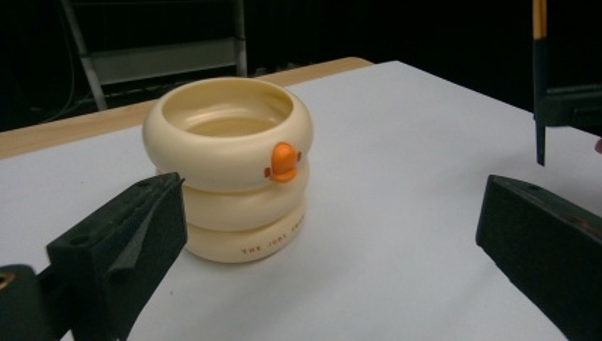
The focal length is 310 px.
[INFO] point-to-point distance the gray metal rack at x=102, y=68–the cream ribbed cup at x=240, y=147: 160.2 centimeters
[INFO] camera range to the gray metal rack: 141.1 centimeters
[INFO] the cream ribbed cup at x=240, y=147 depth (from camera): 15.7 centimeters
